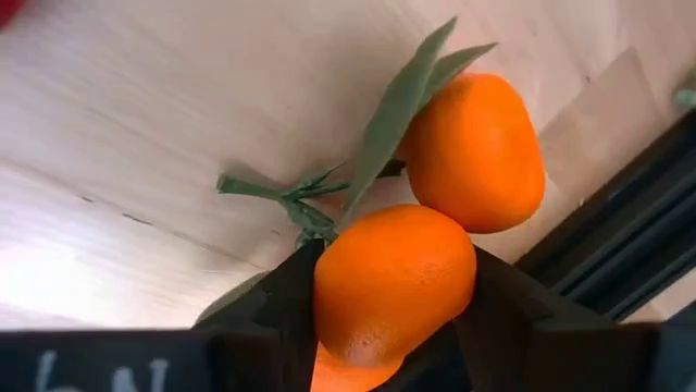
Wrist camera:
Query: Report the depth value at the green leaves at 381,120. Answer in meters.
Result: approx. 0.096 m
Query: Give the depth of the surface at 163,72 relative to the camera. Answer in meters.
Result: approx. 0.085 m
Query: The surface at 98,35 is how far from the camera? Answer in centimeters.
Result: approx. 7.9 cm
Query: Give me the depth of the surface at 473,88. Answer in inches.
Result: approx. 3.2 in
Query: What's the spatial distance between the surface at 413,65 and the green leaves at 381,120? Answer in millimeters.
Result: approx. 16 mm
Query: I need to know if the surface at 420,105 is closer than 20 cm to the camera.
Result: yep
